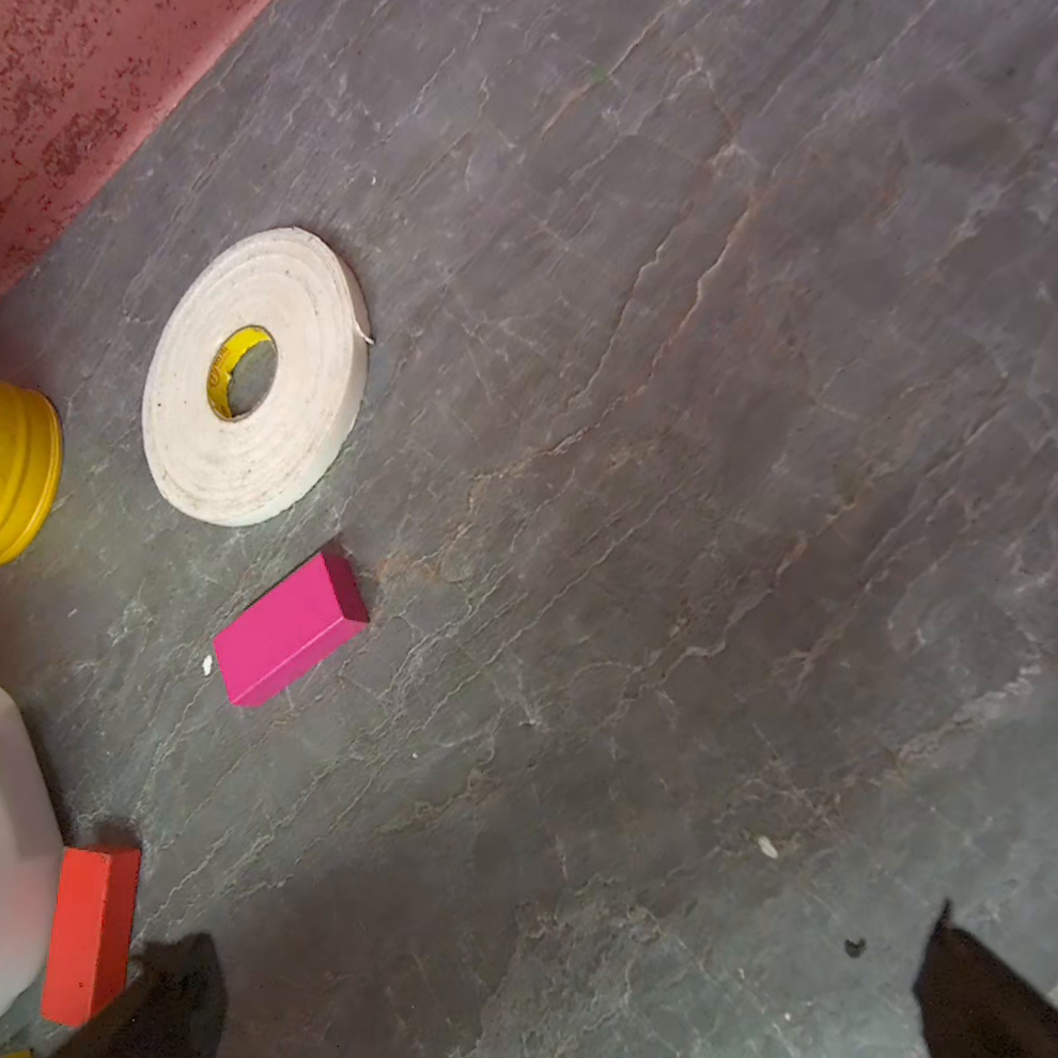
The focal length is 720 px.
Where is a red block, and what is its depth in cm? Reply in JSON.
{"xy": [100, 873], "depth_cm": 28.6}
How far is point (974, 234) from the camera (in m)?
0.207
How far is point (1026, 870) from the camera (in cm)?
17.6
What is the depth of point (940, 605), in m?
0.194
